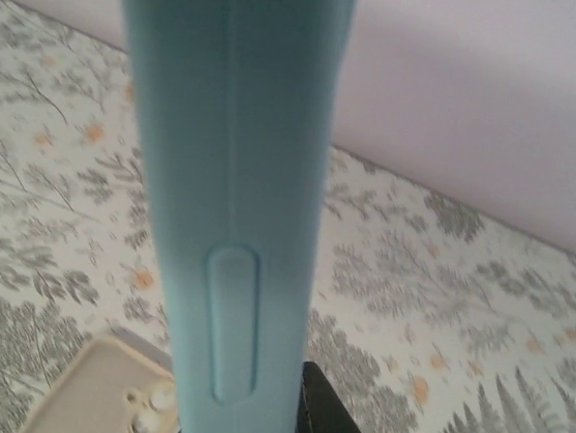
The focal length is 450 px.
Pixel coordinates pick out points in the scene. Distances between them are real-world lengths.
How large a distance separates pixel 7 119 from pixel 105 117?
7.9 centimetres

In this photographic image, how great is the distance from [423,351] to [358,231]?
108 mm

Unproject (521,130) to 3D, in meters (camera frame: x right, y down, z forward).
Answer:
(0.174, -0.064, 0.345)

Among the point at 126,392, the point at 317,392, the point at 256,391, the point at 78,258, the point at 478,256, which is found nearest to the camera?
the point at 256,391

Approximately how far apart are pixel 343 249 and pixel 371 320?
62mm

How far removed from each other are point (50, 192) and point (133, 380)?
0.16 meters

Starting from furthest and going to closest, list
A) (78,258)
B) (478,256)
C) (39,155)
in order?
(478,256) > (39,155) > (78,258)

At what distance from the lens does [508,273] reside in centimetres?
39.4

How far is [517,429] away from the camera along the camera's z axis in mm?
327

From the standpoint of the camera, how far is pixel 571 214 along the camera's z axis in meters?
0.39

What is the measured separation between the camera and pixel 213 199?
43 mm

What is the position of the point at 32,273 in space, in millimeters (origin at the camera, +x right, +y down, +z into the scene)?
(-181, 41, 301)

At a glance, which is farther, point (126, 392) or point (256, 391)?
point (126, 392)

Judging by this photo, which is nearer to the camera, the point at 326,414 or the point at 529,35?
the point at 326,414

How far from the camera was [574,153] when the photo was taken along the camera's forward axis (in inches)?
13.57

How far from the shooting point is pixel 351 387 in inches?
12.35

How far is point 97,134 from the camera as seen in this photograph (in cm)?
37.0

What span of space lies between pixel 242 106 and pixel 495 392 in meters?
0.37

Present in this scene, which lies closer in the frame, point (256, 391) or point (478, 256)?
point (256, 391)

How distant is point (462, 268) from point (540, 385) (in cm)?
10.5

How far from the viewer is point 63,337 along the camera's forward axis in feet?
0.94

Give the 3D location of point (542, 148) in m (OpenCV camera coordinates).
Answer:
(0.193, -0.051, 0.351)

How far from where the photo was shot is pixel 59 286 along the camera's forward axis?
0.988 feet
